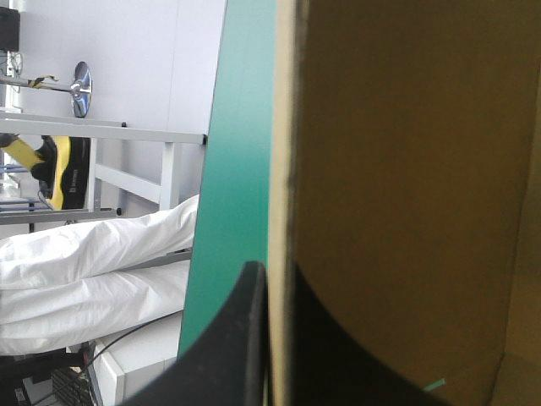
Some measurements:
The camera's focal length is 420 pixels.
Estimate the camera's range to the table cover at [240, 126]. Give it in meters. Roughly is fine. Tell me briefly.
I'd say 0.5 metres.
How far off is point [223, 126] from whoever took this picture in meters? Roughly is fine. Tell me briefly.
Its depth is about 0.5 metres.
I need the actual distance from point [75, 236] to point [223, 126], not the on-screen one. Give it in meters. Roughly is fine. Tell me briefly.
Straight line: 1.1 metres.
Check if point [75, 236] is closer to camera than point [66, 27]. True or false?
true
